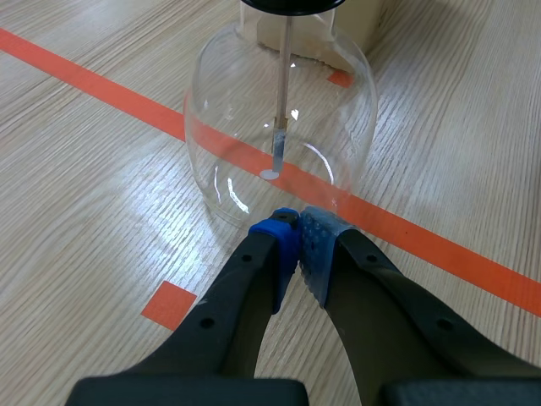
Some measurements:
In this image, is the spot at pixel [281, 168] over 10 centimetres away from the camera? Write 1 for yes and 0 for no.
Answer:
1
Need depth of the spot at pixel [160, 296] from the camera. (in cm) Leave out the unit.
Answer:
16.7
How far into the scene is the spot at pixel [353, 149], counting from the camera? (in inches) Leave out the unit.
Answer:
8.9
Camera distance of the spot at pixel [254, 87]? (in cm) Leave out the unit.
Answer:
25.0
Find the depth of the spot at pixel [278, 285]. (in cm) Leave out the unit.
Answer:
10.9
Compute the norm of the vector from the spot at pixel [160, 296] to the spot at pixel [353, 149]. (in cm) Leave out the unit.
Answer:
15.2
